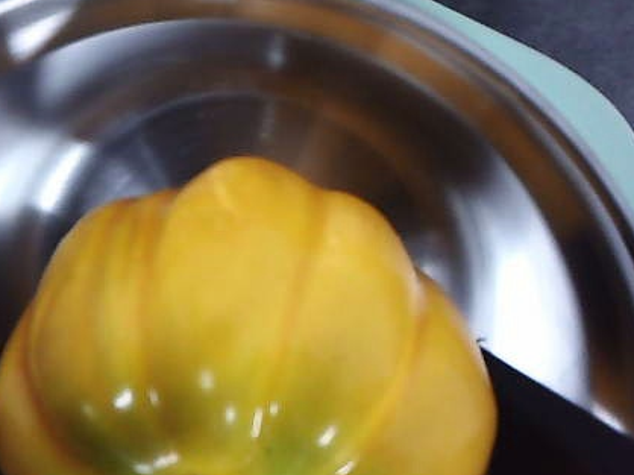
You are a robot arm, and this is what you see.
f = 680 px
- Can you tell me the distance from the gripper's fingers to the pumpkin seen at (241, 366)?
a) 81 millimeters b) 48 millimeters
- b
